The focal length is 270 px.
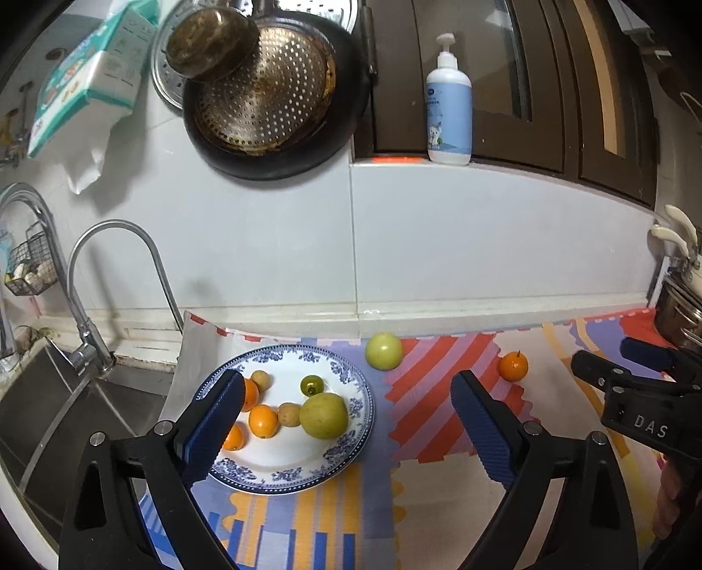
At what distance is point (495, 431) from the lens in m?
0.068

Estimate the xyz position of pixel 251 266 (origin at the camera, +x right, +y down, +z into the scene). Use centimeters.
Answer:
(-13.2, -4.3, 35.2)

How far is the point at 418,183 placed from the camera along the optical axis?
0.955ft

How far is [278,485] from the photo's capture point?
7.57 inches

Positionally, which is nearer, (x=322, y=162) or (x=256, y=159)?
(x=256, y=159)

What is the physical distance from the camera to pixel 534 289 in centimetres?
35.3

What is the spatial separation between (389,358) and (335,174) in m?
0.229

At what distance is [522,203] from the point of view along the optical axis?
29.1cm

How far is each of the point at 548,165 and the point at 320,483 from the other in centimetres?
53.4

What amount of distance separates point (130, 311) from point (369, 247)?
46.5 centimetres

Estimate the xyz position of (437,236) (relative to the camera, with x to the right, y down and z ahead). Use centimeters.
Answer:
(11.3, -7.8, 32.3)

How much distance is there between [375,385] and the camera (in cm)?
31.5

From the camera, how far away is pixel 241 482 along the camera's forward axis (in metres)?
0.191

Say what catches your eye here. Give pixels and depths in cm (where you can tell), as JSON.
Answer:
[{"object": "large yellow-green pear", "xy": [324, 415], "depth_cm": 23.2}, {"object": "blue-and-white plate", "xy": [351, 394], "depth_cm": 29.3}, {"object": "pump bottle", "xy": [449, 105], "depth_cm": 24.6}, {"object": "dark pan", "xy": [271, 100], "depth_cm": 21.1}, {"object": "green apple", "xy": [384, 350], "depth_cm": 32.4}, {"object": "sink", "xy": [65, 416]}]

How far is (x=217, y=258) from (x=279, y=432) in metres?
0.245

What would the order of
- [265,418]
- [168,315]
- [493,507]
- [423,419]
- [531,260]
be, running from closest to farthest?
[493,507] < [265,418] < [423,419] < [531,260] < [168,315]

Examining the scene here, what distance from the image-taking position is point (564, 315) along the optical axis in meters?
0.355
